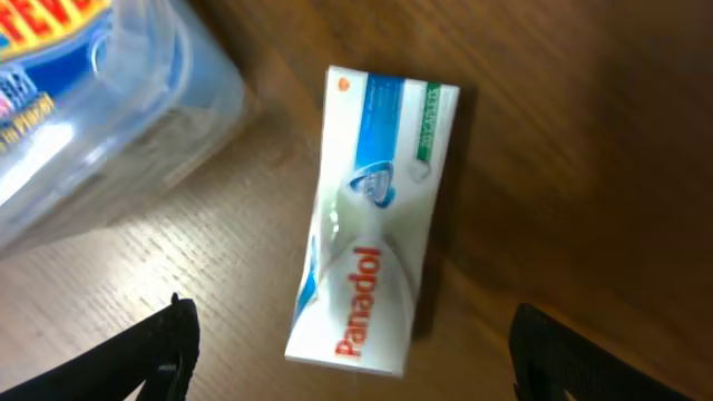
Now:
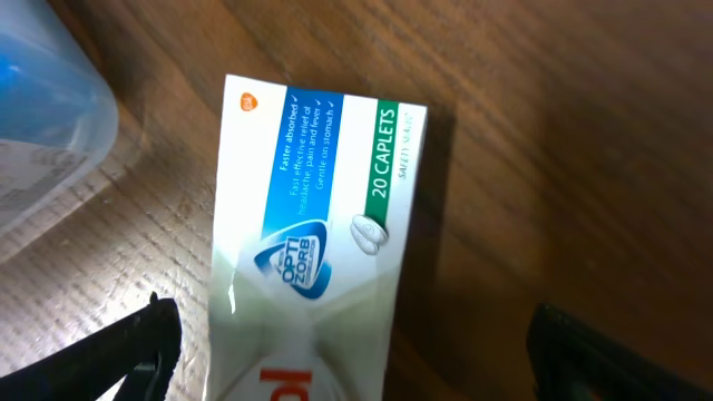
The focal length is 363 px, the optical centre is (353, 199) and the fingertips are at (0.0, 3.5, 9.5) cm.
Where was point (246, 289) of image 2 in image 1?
[344, 200]
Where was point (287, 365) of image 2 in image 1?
[368, 245]
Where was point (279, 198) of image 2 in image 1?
[364, 147]
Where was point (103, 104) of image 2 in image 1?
[235, 82]
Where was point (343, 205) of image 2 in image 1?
[403, 152]
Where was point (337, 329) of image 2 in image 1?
[397, 226]
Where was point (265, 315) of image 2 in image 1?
[356, 216]
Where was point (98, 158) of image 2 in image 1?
[232, 119]
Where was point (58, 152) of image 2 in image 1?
[219, 116]
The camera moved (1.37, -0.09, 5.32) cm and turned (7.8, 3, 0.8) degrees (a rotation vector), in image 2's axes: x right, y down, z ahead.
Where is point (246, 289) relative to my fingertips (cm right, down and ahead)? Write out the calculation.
In image 1: (344, 200)
Lens distortion: small
With the camera's turn undone = (344, 200) rotated by (-7.8, -3, -0.8) degrees = (325, 250)
Disparity in x = 325 − 246 = 79 px
Pixels from centre = 325 − 353 = -28 px
Depth = (focal length × move right − pixels from centre × move ahead) ÷ disparity = (363 × 1.37 − (-28) × 5.32) ÷ 79 = (497.31 − (-148.96)) ÷ 79 = 646.27 ÷ 79 = 8.2 cm
Right of the camera = (x − centre x) × depth ÷ focal length = (246 − 353) × 8.2 ÷ 363 = -2.4 cm
Down from the camera = (y − centre y) × depth ÷ focal length = (289 − 199) × 8.2 ÷ 363 = 2.0 cm
From the fingertips = (right, down, depth) − fingertips = (-2.4, 2.0, 8.2) − (0.0, 3.5, 9.5) = (-2.4, -1.5, -1.3) cm
Would the fingertips close on that exact spot? no
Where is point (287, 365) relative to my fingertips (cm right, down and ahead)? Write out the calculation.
In image 1: (368, 245)
Lens distortion: small
With the camera's turn undone = (368, 245) rotated by (-7.8, -3, -0.8) degrees = (350, 296)
Disparity in y = 296 − 365 = -69 px
Pixels from centre = 296 − 199 = 97 px
Depth = (focal length × move down − pixels from centre × move ahead) ÷ disparity = (363 × (-0.09) − 97 × 5.32) ÷ (-69) = (-32.67 − 516.04) ÷ (-69) = -548.71 ÷ (-69) = 8.0 cm
Right of the camera = (x − centre x) × depth ÷ focal length = (287 − 353) × 8.0 ÷ 363 = -1.5 cm
Down from the camera = (y − centre y) × depth ÷ focal length = (365 − 199) × 8.0 ÷ 363 = 3.7 cm
From the fingertips = (right, down, depth) − fingertips = (-1.5, 3.7, 8.0) − (0.0, 3.5, 9.5) = (-1.5, 0.2, -1.5) cm
Would the fingertips close on that exact spot? yes
